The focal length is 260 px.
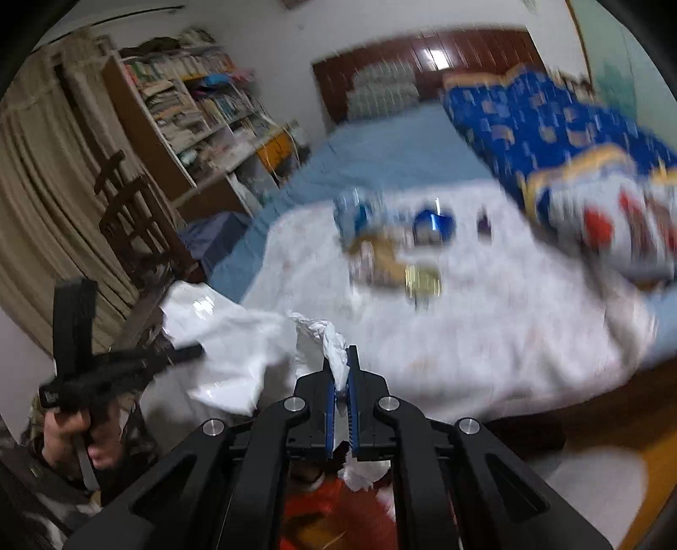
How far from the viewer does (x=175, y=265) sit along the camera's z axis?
1051 millimetres

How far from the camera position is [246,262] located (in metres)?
0.687

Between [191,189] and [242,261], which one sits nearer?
[242,261]

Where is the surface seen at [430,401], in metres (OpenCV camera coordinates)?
(0.109, 0.131, 0.274)

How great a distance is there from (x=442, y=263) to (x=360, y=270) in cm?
14.0

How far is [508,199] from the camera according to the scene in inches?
18.31

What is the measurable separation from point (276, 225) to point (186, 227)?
966 mm

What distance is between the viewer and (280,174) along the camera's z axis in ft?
5.435

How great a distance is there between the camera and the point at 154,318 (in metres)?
0.866

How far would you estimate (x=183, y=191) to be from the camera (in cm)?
127.6

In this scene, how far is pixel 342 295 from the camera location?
44.5cm

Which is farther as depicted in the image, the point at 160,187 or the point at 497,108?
the point at 160,187

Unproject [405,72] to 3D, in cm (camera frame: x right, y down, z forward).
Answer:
(46.2, -148.3, 127.2)

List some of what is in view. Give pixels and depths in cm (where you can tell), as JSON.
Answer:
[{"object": "headboard", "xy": [444, 55]}, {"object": "bed", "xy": [381, 143], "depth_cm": 101.3}]

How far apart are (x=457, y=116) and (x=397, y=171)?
1.543 feet

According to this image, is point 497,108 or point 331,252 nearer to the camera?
point 331,252

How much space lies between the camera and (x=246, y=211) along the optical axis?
1.323 m

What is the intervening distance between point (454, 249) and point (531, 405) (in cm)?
28.7
